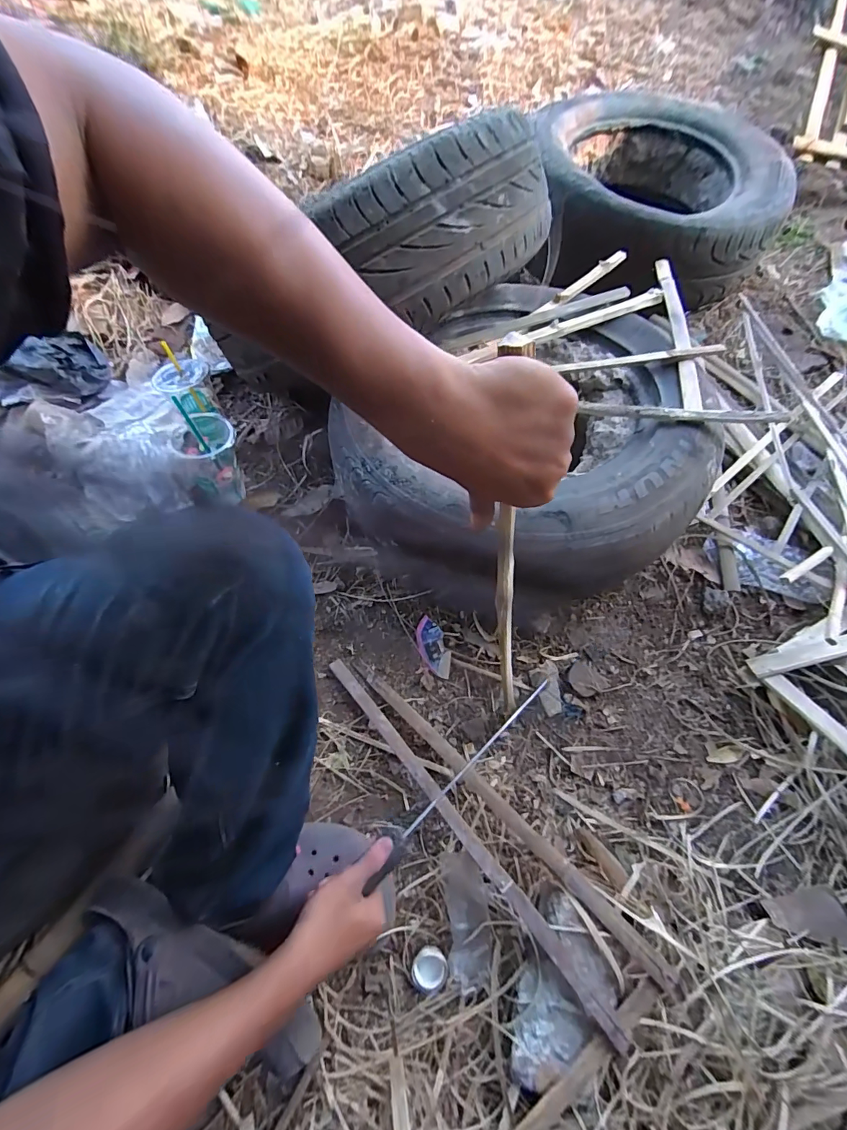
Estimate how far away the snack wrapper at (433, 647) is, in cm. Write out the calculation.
Edges: (421, 618), (445, 680)
Physical span: about 9.9 cm
Span in the image = sqrt((445 - 421)^2 + (680 - 618)^2) = 66 px
Focal length: about 440 px
Distance = focal length * physical span / span in the image = 440 * 9.9 / 66 = 66.0 cm
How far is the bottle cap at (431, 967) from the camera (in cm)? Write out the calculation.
Edges: (429, 945), (429, 994)
Physical span: about 5.5 cm
Span in the image = 994 - 945 = 49 px
Distance = focal length * physical span / span in the image = 440 * 5.5 / 49 = 49.4 cm
